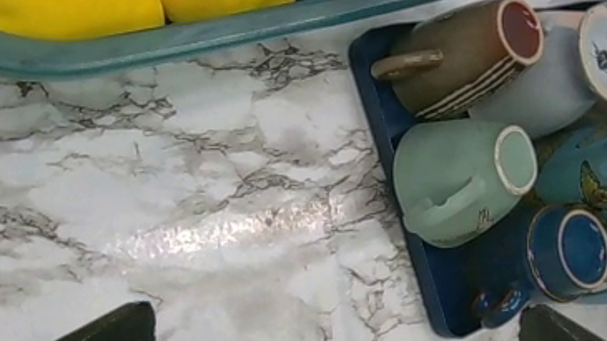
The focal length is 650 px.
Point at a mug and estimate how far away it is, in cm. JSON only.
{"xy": [474, 49], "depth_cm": 38.3}
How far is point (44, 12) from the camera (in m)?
0.266
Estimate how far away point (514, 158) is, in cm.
39.7
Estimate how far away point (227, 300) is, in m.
0.359
